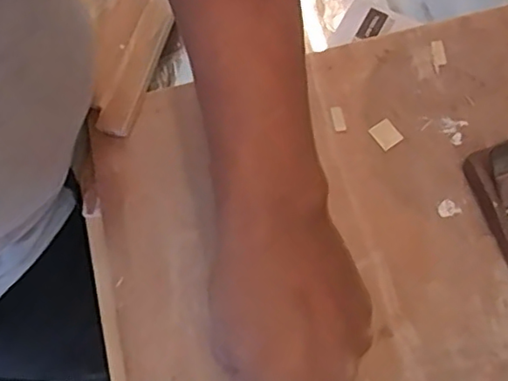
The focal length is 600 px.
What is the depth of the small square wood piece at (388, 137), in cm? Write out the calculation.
Opposite edges: (376, 123), (395, 146)
Real size: about 2.3 cm
Size in the image = sqrt((395 - 376)^2 + (146 - 123)^2) = 30 px
Depth = focal length * real size / size in the image = 600 * 2.3 / 30 = 46.0 cm
